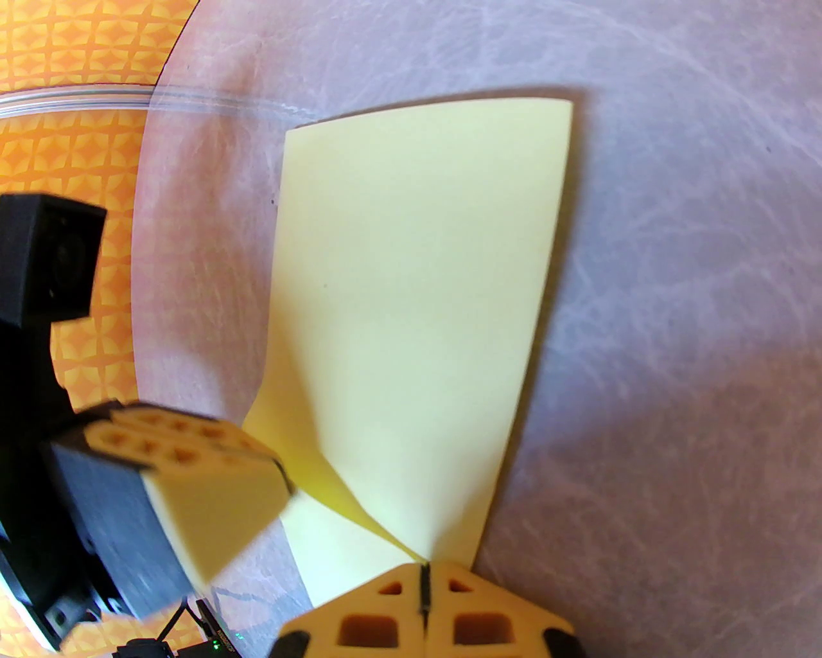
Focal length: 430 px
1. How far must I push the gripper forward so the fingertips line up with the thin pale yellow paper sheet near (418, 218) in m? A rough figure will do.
Approx. 0.03 m.
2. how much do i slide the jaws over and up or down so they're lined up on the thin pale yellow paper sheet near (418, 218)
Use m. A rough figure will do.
Slide 0.00 m to the left and 0.07 m up.
